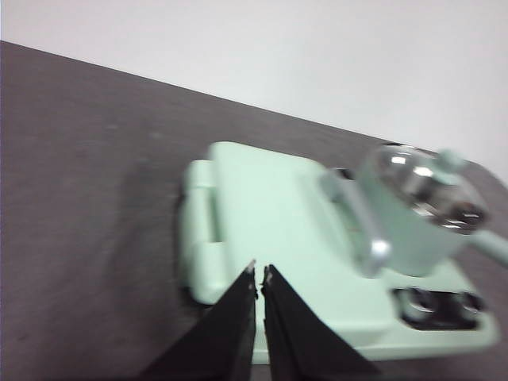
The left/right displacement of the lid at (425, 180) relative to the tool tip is 195 mm right.
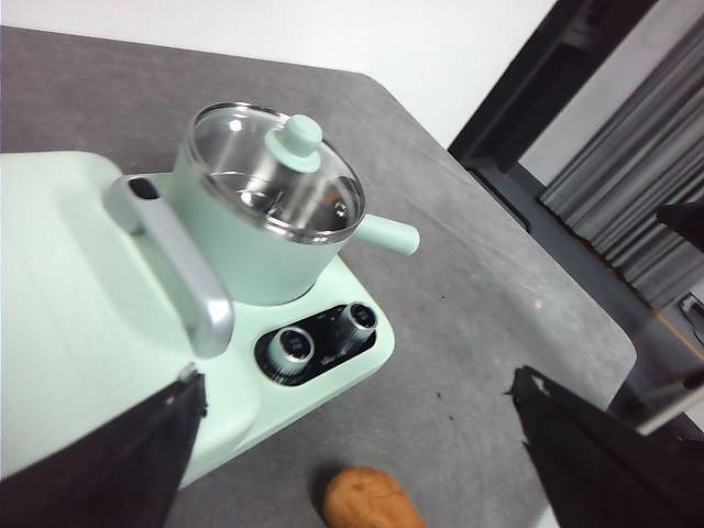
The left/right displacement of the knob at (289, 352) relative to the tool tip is 56 mm left.
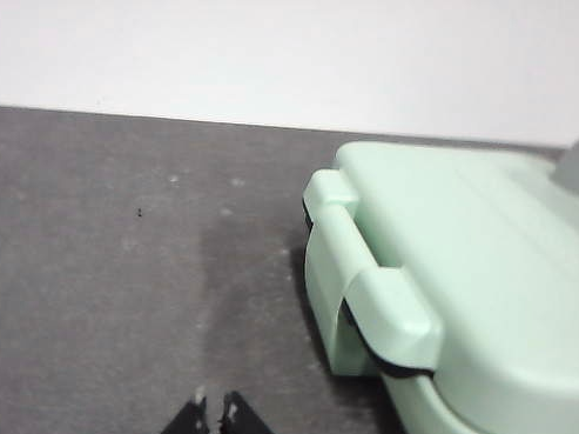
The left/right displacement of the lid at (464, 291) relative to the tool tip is 106 mm right.
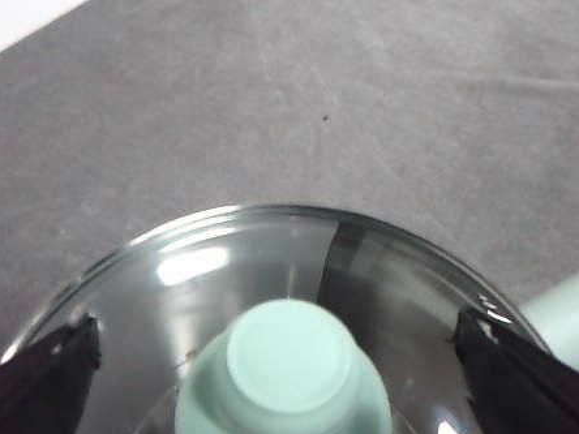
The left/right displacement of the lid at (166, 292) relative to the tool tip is 37 mm left.
